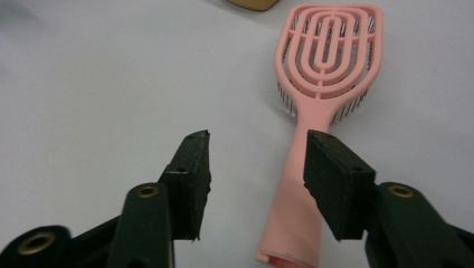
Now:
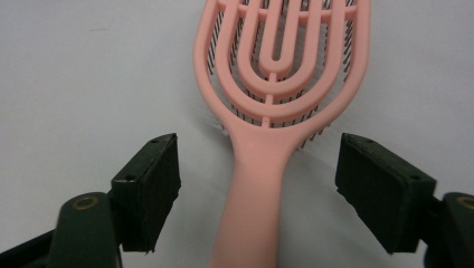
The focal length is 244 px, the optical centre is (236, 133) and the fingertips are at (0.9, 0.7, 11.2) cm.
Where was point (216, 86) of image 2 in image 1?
[288, 76]
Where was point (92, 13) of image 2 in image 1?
[199, 41]
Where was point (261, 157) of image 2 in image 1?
[315, 114]
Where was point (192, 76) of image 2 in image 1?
[272, 71]
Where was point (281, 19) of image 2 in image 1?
[327, 41]
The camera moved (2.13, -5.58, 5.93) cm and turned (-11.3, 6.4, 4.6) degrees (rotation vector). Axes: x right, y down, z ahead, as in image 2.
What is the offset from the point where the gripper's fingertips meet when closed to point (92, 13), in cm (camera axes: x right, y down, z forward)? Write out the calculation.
In image 1: (199, 41)
Lens distortion: small
With the camera's turn undone = (199, 41) rotated by (11.3, -6.4, -4.6) degrees = (155, -18)
Shift in x = 155 − 92 = 63 px
Pixels from centre = 155 − 236 = -81 px
Depth = (focal length × move right − pixels from centre × move ahead) ÷ shift = (244 × 2.13 − (-81) × 5.93) ÷ 63 = (519.72 − (-480.33)) ÷ 63 = 1000.05 ÷ 63 = 15.9 cm
Right of the camera = (x − centre x) × depth ÷ focal length = (92 − 236) × 15.9 ÷ 244 = -9.4 cm
Down from the camera = (y − centre y) × depth ÷ focal length = (13 − 133) × 15.9 ÷ 244 = -7.8 cm
From the fingertips = (right, down, depth) − fingertips = (-9.4, -7.8, 15.9) − (0.9, 0.7, 11.2) = (-10.3, -8.5, 4.7) cm
Between the fingers? no
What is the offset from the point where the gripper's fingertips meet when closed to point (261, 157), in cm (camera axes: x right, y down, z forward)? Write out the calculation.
In image 1: (315, 114)
Lens distortion: small
With the camera's turn undone = (315, 114) rotated by (11.3, -6.4, -4.6) degrees = (284, 60)
Shift in y = 60 − 157 = -97 px
Pixels from centre = 60 − 133 = -73 px
Depth = (focal length × move down − pixels from centre × move ahead) ÷ shift = (244 × (-5.58) − (-73) × 5.93) ÷ (-97) = (-1361.52 − (-432.89)) ÷ (-97) = -928.63 ÷ (-97) = 9.6 cm
Right of the camera = (x − centre x) × depth ÷ focal length = (261 − 236) × 9.6 ÷ 244 = 1.0 cm
Down from the camera = (y − centre y) × depth ÷ focal length = (157 − 133) × 9.6 ÷ 244 = 0.9 cm
From the fingertips = (right, down, depth) − fingertips = (1.0, 0.9, 9.6) − (0.9, 0.7, 11.2) = (0.1, 0.2, -1.6) cm
Between the fingers? yes
